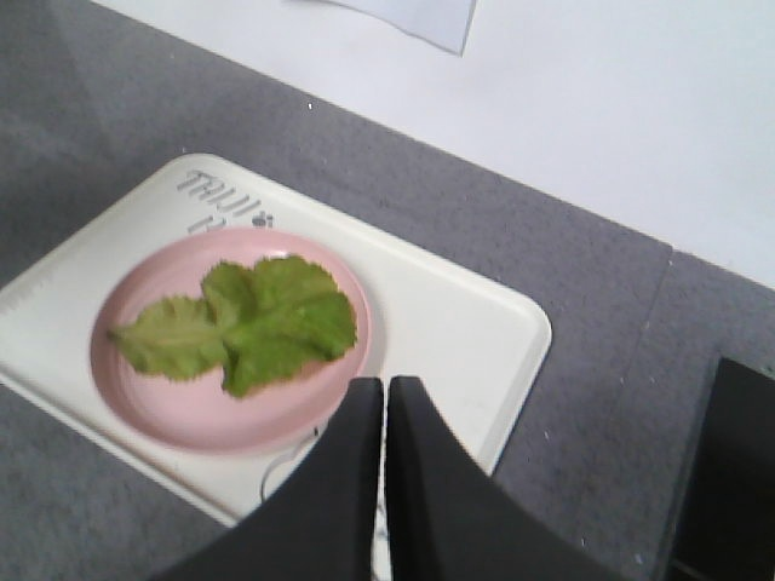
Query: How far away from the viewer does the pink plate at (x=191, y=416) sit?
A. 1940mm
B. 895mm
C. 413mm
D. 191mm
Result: C.
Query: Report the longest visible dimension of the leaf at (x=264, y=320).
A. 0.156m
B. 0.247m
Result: A.
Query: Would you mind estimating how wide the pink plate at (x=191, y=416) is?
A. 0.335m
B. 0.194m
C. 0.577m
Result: B.
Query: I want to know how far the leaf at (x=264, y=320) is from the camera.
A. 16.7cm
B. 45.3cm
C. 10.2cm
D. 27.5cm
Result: B.
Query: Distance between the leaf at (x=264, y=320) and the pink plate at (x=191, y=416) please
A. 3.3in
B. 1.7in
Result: A.
